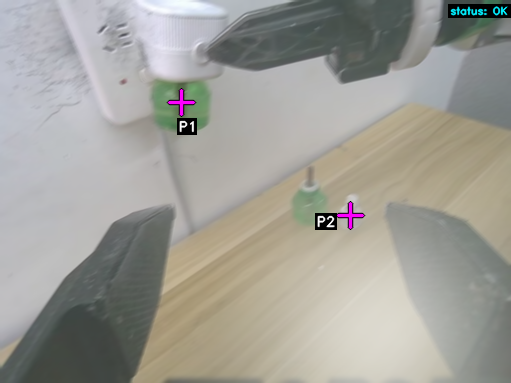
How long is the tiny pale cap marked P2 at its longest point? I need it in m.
It's 0.041m long.
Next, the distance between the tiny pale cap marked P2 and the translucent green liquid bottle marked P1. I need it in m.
Somewhere around 0.240m.
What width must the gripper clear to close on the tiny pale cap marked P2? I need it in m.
Close to 0.026m.
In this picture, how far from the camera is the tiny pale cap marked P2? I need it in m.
0.365m or so.
